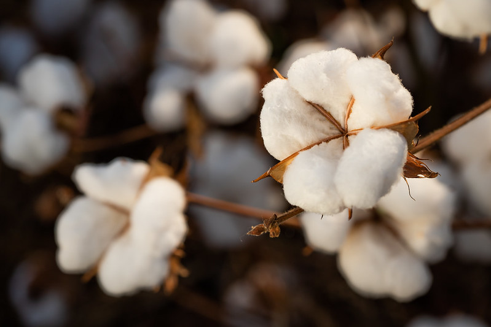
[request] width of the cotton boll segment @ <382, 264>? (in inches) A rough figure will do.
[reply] 1in.
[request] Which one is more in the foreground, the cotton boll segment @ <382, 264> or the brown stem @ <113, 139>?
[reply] The cotton boll segment.
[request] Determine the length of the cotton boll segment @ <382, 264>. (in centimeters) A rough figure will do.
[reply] 4cm.
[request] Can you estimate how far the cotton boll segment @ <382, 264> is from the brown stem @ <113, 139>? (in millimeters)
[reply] 207mm.
